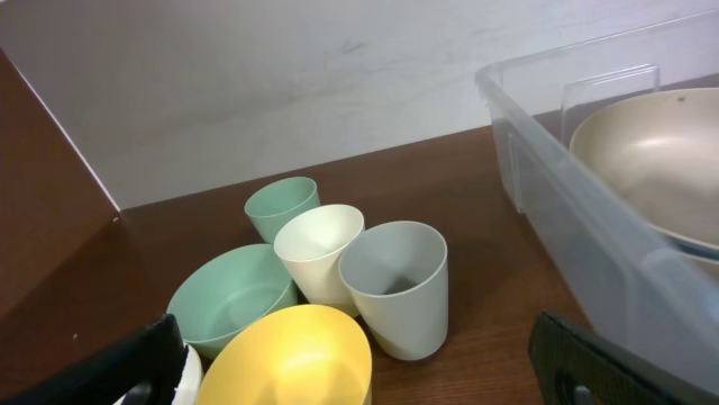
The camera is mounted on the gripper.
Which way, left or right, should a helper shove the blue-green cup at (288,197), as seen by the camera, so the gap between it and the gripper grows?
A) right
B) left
B)
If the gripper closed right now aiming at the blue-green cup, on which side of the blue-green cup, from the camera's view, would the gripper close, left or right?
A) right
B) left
A)
